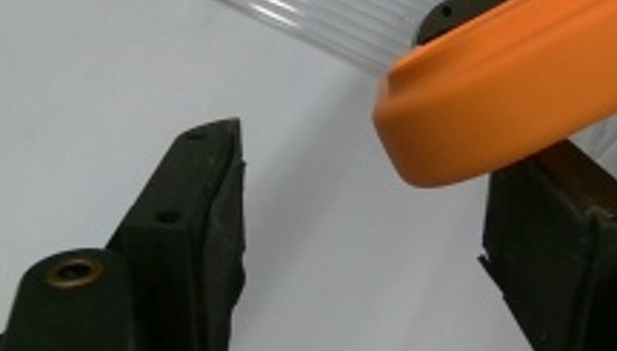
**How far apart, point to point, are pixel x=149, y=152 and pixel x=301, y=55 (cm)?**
10.2 cm

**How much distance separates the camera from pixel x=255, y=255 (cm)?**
28.7 cm

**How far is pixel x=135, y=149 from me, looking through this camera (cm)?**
31.2 cm

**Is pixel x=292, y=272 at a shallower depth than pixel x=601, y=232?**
no

